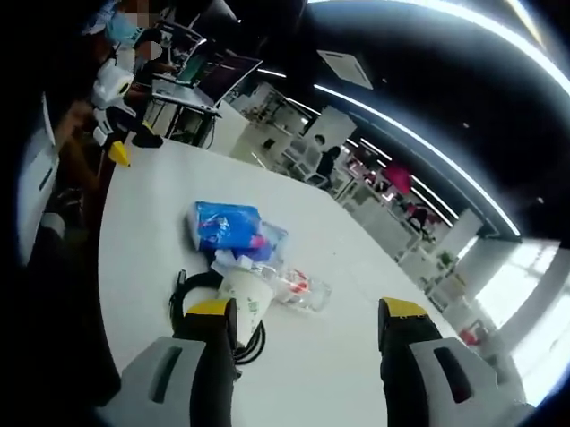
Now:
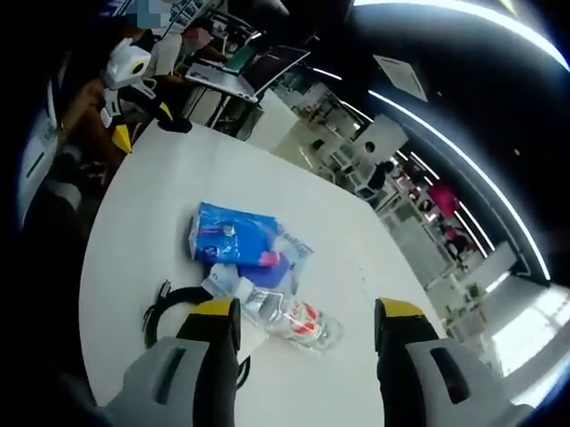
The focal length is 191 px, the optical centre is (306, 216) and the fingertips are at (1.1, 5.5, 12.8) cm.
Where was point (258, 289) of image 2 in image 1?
[256, 264]
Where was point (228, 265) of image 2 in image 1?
[226, 251]
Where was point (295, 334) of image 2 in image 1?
[293, 294]
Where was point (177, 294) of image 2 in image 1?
[191, 281]
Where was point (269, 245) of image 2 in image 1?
[255, 230]
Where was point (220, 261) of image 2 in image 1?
[220, 247]
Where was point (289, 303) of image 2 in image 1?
[282, 270]
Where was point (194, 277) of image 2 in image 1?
[201, 265]
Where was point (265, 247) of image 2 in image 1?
[253, 232]
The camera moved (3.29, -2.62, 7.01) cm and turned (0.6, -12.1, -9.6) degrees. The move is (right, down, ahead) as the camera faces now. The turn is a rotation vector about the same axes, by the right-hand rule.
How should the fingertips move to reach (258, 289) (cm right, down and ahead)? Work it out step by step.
Match in image 1: (256, 264)
Lens distortion: small
Corrected for the turn = (256, 264) rotated by (-0.6, 12.1, 9.6) degrees = (290, 259)
Disparity in x = 290 - 258 = 32 px
Pixels from centre = 290 - 306 = -16 px
Depth = (focal length * move right - pixels from centre * move ahead) / disparity = (191 * 3.29 - (-16) * 7.01) / 32 = (628.39 - (-112.16)) / 32 = 740.55 / 32 = 23.1 cm
Right of the camera ≈ -6.2 cm
Down from the camera ≈ 9.6 cm
From the fingertips = (right, down, depth) - fingertips = (-6.2, 9.6, 23.1) - (1.1, 5.5, 12.8) = (-7.3, 4.1, 10.3) cm
Between the fingers? no
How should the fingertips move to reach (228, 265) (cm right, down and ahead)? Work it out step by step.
Match in image 1: (226, 251)
Lens distortion: small
Corrected for the turn = (226, 251) rotated by (-0.6, 12.1, 9.6) degrees = (265, 241)
Disparity in x = 265 - 228 = 37 px
Pixels from centre = 265 - 306 = -41 px
Depth = (focal length * move right - pixels from centre * move ahead) / disparity = (191 * 3.29 - (-41) * 7.01) / 37 = (628.39 - (-287.41)) / 37 = 915.8 / 37 = 24.8 cm
Right of the camera ≈ -10.9 cm
Down from the camera ≈ 7.0 cm
From the fingertips = (right, down, depth) - fingertips = (-10.9, 7.0, 24.8) - (1.1, 5.5, 12.8) = (-12.0, 1.5, 12.0) cm
Between the fingers? no
